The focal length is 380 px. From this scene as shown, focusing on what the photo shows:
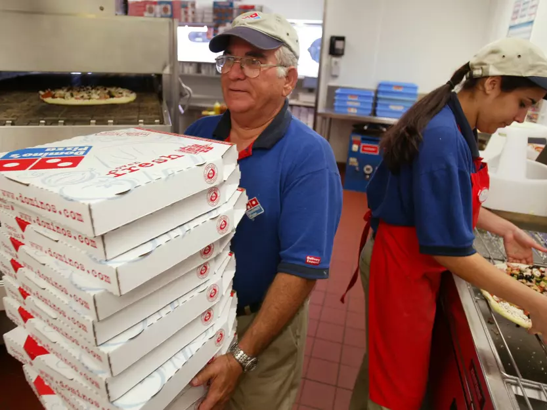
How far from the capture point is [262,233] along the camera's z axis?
1.08 meters

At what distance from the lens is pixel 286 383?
4.03 feet

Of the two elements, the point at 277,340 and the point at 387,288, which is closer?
the point at 277,340

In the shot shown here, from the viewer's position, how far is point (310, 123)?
19.2 ft

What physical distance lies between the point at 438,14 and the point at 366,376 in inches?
190

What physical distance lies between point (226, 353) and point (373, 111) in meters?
4.59

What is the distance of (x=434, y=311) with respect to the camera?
4.67 ft

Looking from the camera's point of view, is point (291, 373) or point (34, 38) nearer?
point (291, 373)

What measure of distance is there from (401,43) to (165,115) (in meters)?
4.44

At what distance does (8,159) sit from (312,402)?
1.78 metres

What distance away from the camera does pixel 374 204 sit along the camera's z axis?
5.43 feet

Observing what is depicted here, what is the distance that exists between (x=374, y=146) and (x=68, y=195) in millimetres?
4519

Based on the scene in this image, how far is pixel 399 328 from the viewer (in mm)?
1425

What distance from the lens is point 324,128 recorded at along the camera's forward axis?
570 cm

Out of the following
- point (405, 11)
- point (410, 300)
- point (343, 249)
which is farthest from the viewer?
point (405, 11)

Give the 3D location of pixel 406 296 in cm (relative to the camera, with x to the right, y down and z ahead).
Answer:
(49, 33, 141)

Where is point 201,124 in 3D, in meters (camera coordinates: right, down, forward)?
(-0.24, -0.27, 1.27)

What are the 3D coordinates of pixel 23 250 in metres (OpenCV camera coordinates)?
(-0.47, 0.09, 0.71)

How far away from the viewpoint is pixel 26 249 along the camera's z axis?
0.71 meters

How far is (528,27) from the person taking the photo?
3.13 m

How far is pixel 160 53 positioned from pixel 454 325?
5.19ft

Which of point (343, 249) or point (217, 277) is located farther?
point (343, 249)

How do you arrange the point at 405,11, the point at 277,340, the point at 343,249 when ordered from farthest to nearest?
the point at 405,11 → the point at 343,249 → the point at 277,340
